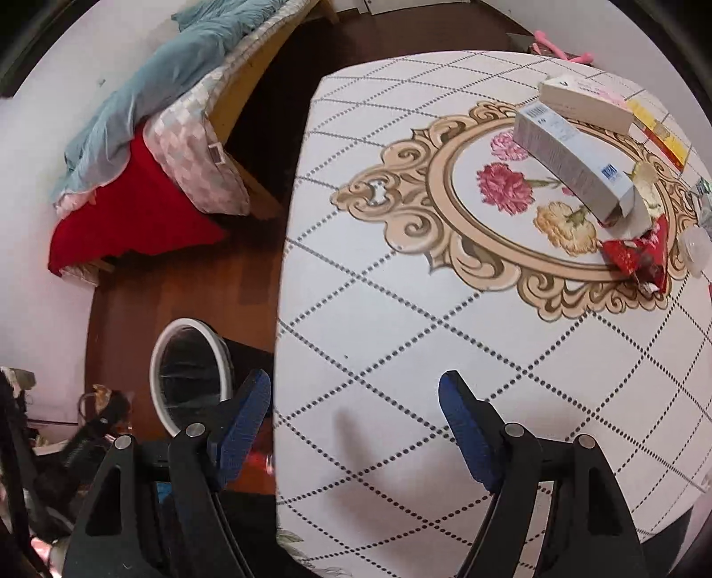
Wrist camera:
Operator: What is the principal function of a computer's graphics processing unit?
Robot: A graphics processing unit primarily performs the parallel calculations required to render images and video.
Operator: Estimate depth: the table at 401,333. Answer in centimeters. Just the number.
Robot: 17.2
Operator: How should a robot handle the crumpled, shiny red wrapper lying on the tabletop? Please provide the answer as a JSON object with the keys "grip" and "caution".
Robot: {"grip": "Pinch the wrapper gently between the fingertips.", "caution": "Lift it slowly, as it is thin and flexible, and avoid disturbing the items beside it."}
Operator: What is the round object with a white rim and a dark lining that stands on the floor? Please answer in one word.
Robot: Bin
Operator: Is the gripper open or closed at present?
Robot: The gripper is open.
